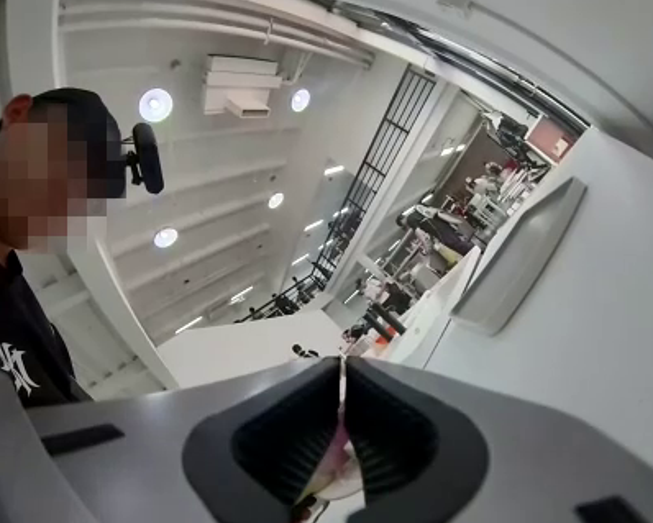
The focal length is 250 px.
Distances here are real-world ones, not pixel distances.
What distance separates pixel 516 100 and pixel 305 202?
200.31 inches

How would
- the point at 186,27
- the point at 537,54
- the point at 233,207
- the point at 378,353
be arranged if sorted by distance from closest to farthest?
the point at 537,54, the point at 378,353, the point at 186,27, the point at 233,207

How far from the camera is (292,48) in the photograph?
3837 mm

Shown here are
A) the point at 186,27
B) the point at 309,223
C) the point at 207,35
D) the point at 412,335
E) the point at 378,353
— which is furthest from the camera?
the point at 309,223

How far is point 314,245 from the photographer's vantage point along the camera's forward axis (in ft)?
23.438

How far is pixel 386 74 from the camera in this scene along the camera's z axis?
441.0cm

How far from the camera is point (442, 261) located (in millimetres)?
3940

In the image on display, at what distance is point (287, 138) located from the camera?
18.141ft

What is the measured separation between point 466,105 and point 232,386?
256.98 inches

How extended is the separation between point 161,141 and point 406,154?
495.5 centimetres

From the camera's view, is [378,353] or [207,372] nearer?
[378,353]

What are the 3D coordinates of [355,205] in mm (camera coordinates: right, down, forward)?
(757, -1470, 6356)

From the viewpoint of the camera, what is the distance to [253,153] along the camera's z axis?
515.9 cm

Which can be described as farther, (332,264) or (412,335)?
(332,264)

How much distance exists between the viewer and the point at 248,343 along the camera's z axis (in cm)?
490.4

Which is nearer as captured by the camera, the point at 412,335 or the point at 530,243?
the point at 530,243

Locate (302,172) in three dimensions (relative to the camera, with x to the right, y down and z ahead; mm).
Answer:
(-629, -2271, 6072)

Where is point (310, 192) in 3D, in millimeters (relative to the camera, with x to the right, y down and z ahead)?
(-412, -1769, 6178)

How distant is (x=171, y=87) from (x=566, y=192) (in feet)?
16.038

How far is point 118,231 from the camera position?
4.011 meters

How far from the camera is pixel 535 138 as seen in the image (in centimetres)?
214.7

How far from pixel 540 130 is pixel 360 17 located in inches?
136.28

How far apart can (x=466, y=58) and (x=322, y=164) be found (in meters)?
4.075
